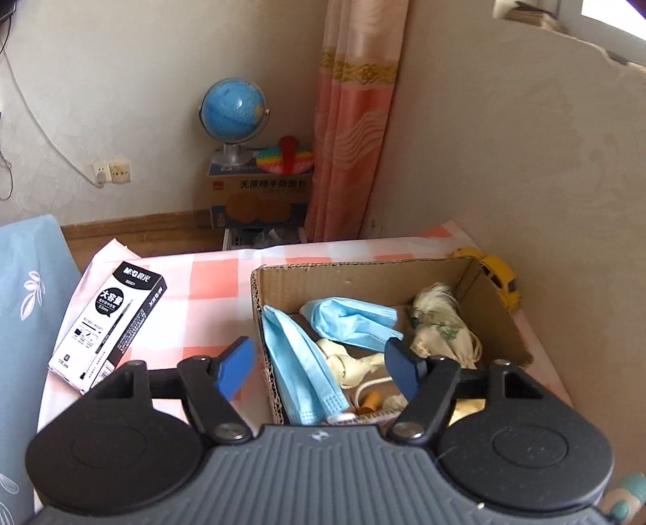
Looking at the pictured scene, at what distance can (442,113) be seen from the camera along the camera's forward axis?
1.569 feet

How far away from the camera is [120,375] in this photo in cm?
7.6

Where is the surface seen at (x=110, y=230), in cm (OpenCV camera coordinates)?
(-93.4, -18.1, 109.6)

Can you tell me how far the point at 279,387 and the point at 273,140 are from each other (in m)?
1.029

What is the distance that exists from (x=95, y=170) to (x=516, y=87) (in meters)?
1.327

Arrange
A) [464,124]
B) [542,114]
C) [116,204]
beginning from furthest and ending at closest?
[116,204] → [464,124] → [542,114]

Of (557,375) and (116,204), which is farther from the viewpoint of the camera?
(116,204)

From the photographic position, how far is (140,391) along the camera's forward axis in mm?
71

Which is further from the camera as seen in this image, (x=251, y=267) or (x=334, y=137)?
(x=334, y=137)

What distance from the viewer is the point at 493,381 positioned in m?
0.074

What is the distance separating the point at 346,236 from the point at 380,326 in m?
0.668

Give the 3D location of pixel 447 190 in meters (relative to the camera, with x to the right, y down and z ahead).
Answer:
(0.234, -0.148, 0.502)

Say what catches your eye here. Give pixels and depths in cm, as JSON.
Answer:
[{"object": "blue mask", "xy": [300, 371], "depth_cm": 18.4}, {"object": "cardboard box", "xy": [501, 318], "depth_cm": 25.4}]

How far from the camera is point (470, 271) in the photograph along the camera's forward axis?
0.296 m

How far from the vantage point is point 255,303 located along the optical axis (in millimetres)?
221

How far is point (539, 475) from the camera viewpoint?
37 mm

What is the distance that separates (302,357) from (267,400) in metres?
0.082

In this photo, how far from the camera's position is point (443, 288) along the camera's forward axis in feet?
1.022
